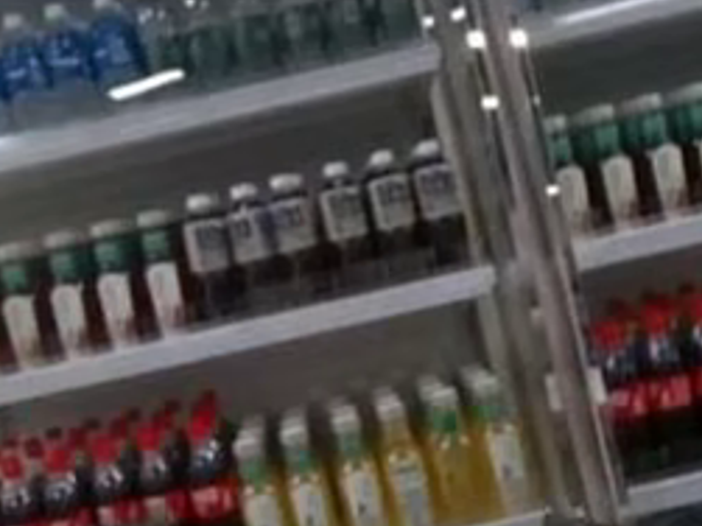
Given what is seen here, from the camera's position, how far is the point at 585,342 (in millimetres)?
1223

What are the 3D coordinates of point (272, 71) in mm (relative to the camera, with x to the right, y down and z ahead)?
(-121, -290, 1416)

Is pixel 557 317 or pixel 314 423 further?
pixel 314 423

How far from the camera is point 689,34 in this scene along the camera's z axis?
156.8 centimetres

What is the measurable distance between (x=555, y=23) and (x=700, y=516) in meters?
0.817

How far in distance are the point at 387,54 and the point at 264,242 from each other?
0.326 m

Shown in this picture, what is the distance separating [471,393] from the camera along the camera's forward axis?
134.4 cm

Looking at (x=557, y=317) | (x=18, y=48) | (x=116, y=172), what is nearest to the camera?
(x=557, y=317)

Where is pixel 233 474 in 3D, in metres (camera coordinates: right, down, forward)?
(-0.171, 0.306, 1.322)

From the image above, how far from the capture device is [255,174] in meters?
1.646

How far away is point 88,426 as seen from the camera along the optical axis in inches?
60.26

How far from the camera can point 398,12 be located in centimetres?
140.5

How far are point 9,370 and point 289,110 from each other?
0.577 m

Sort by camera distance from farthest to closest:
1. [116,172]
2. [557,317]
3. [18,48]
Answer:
[116,172] → [18,48] → [557,317]

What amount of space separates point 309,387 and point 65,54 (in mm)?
678

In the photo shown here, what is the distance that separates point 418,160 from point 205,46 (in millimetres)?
362

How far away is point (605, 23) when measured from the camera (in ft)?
4.625

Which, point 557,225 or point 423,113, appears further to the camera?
point 423,113

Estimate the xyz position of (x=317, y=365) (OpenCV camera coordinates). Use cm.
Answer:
(-6.0, 17.9, 161.0)

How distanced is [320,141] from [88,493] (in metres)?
0.705

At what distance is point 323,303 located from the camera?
131.2 cm

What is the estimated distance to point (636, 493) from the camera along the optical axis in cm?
129.5

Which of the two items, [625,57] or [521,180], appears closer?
[521,180]
